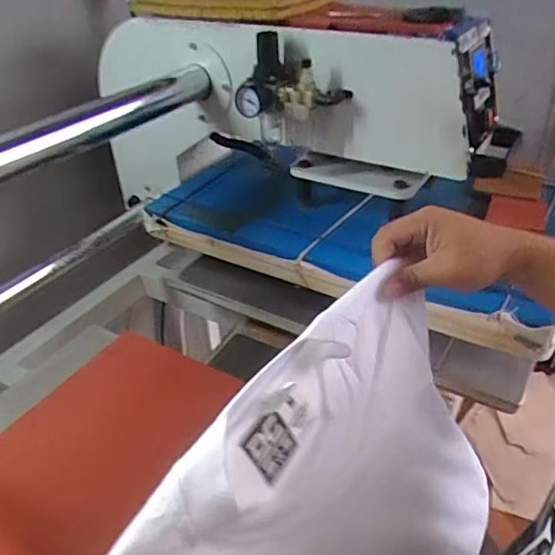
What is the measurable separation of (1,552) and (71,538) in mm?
70

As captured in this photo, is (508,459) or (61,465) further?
(508,459)

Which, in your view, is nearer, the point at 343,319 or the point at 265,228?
the point at 343,319

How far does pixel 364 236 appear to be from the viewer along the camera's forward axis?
0.72 meters

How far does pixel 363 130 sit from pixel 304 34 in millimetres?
144

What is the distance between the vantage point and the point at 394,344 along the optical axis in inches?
17.15

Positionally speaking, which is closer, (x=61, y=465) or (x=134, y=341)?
(x=61, y=465)

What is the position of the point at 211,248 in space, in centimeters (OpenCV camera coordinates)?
(-10.2, -4.4, 78.8)

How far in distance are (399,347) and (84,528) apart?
379 mm

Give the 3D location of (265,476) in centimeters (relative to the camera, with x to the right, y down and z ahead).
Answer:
(-0.7, 12.4, 32.0)

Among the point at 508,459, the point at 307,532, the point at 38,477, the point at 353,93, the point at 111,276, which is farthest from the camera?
the point at 508,459

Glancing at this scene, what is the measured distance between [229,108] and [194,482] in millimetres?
622

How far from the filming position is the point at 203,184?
0.86 m

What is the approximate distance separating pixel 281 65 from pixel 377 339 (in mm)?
416

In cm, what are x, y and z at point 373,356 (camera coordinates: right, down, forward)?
(7.7, 6.3, 41.1)

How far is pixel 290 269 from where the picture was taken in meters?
0.71

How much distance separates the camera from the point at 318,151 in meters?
0.70

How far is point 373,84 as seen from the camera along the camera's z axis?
2.165ft

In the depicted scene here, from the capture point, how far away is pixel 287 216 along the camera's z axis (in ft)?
2.53

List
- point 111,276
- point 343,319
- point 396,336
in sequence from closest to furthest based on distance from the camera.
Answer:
point 343,319 → point 396,336 → point 111,276

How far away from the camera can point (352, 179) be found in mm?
725

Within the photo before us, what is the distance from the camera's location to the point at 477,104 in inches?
25.02

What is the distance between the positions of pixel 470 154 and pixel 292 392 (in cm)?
42.7
